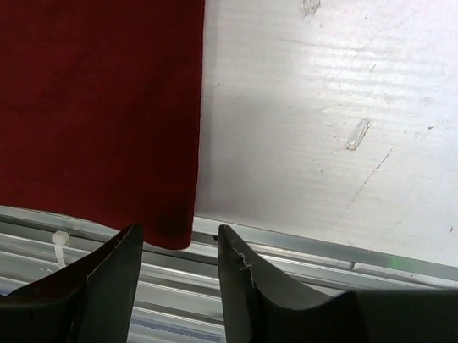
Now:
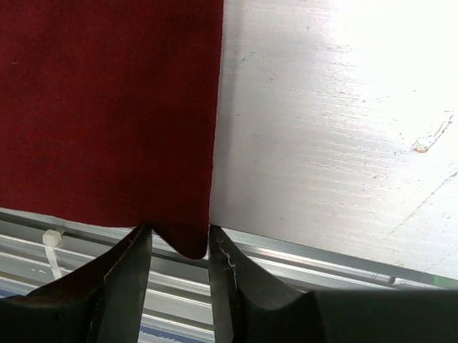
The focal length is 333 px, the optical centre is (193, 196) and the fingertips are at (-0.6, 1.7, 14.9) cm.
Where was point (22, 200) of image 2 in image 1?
[40, 199]
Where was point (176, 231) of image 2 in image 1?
[166, 226]
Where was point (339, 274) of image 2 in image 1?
[311, 263]
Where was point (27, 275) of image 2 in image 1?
[34, 275]
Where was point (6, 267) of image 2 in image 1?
[16, 268]
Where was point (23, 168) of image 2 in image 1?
[44, 171]
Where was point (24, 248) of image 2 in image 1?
[36, 248]
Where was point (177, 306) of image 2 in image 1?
[171, 297]
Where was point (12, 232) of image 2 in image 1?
[26, 234]
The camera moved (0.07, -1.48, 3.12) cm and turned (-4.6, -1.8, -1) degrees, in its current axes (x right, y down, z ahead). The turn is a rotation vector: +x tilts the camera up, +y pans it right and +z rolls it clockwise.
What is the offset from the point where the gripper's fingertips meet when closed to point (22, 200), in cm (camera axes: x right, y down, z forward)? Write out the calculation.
Match in image 1: (40, 199)
Lens distortion: small
Corrected for the turn = (40, 199) rotated by (4.6, 1.8, 1) degrees = (52, 170)
Disparity in x = 52 - 22 = 30 px
Pixels from centre = 52 - 193 = -141 px
Depth = (focal length · move right - pixels from centre · move ahead) / disparity = (333 · 0.07 - (-141) · 3.12) / 30 = (23.31 - (-439.92)) / 30 = 463.23 / 30 = 15.4 cm
Right of the camera = (x - centre x) · depth / focal length = (22 - 193) · 15.4 / 333 = -7.9 cm
Down from the camera = (y - centre y) · depth / focal length = (200 - 196) · 15.4 / 333 = 0.2 cm
Offset = (right, down, depth) - fingertips = (-7.9, 0.2, 15.4) - (-0.6, 1.7, 14.9) = (-7.3, -1.5, 0.5) cm
Between the fingers? no
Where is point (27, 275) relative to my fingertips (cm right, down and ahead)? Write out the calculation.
Match in image 1: (34, 275)
Lens distortion: small
Corrected for the turn = (34, 275) rotated by (4.6, 1.8, 1) degrees = (48, 244)
Disparity in y = 244 - 275 = -31 px
Pixels from centre = 244 - 196 = 48 px
Depth = (focal length · move down - pixels from centre · move ahead) / disparity = (333 · (-1.48) - 48 · 3.12) / (-31) = (-492.84 - 149.76) / (-31) = -642.6 / (-31) = 20.7 cm
Right of the camera = (x - centre x) · depth / focal length = (27 - 193) · 20.7 / 333 = -10.3 cm
Down from the camera = (y - centre y) · depth / focal length = (275 - 196) · 20.7 / 333 = 4.9 cm
Offset = (right, down, depth) - fingertips = (-10.3, 4.9, 20.7) - (-0.6, 1.7, 14.9) = (-9.7, 3.2, 5.8) cm
Between the fingers? no
